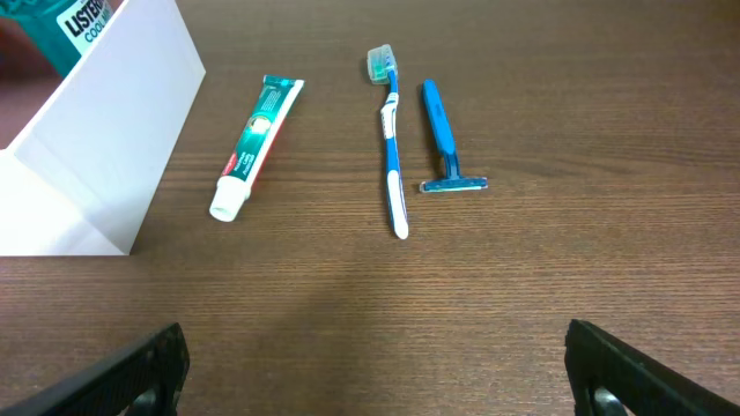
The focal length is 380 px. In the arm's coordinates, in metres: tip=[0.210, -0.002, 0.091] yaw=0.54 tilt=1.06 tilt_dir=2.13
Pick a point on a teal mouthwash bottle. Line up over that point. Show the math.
Teal mouthwash bottle: at (63, 23)
Going straight down, the gripper lands at: (374, 409)
Error right in the image ≈ -0.175 m
Error up in the image ≈ 0.182 m
Image right, in the arm's axes = (cos(yaw), sin(yaw)) = (cos(0.54), sin(0.54)) = (0.858, 0.514)
Image up, in the arm's axes = (-sin(yaw), cos(yaw)) = (-0.514, 0.858)
Move = error right * image right + error up * image up = -0.175 * (0.858, 0.514) + 0.182 * (-0.514, 0.858) = (-0.244, 0.066) m
New position = tip + move = (0.210, -0.002) + (-0.244, 0.066) = (-0.034, 0.064) m
Length of the move = sqrt((-0.244)^2 + 0.066^2) = 0.253 m
Already lined up (within 0.02 m)? 0.253 >= 0.02, so no
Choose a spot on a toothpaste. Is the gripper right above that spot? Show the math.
Toothpaste: at (281, 88)
Going straight down, the gripper lands at: (374, 409)
Error right in the image ≈ -0.075 m
Error up in the image ≈ 0.234 m
Image right, in the arm's axes = (cos(yaw), sin(yaw)) = (cos(0.54), sin(0.54)) = (0.858, 0.514)
Image up, in the arm's axes = (-sin(yaw), cos(yaw)) = (-0.514, 0.858)
Move = error right * image right + error up * image up = -0.075 * (0.858, 0.514) + 0.234 * (-0.514, 0.858) = (-0.185, 0.162) m
New position = tip + move = (0.210, -0.002) + (-0.185, 0.162) = (0.025, 0.160) m
Length of the move = sqrt((-0.185)^2 + 0.162^2) = 0.246 m
Lined up (within 0.02 m)? 0.246 >= 0.02, so no
